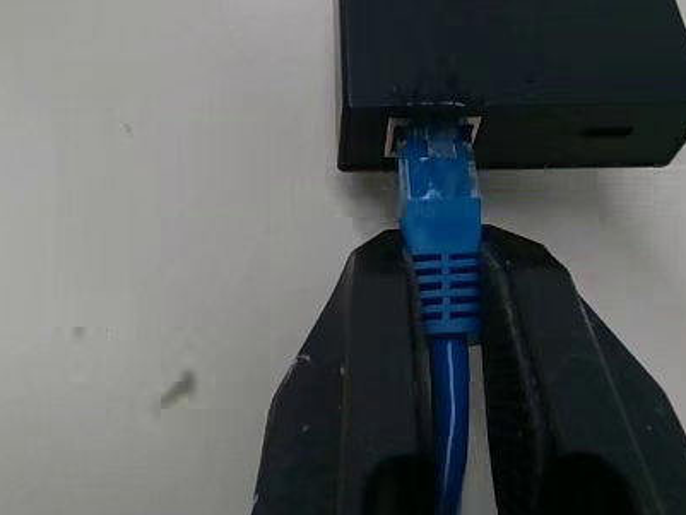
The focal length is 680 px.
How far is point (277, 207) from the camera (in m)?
0.125
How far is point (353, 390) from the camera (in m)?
0.063
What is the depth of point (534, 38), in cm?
9.8
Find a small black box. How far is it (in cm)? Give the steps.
Position in the image: (519, 19)
Endpoints: (339, 36), (685, 31)
Span in the image = √((685 - 339)² + (36 - 31)²) = 346 px
Actual span ≈ 5.2 cm
Depth = focal length × actual span / span in the image = 680 × 5.2 / 346 = 10.2 cm
